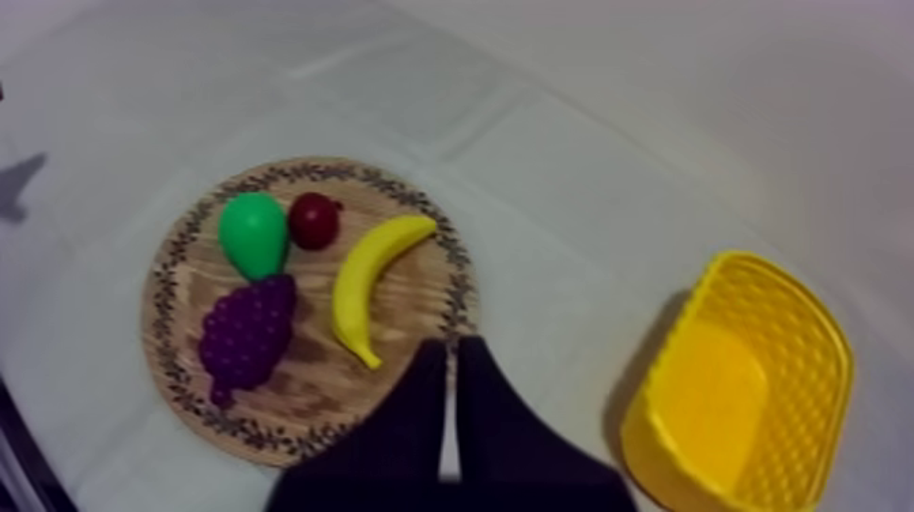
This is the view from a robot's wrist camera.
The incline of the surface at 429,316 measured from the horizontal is 11°.
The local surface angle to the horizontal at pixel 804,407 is 75°.
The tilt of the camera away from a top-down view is 33°.
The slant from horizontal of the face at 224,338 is 4°.
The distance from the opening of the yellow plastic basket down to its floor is 11 cm.
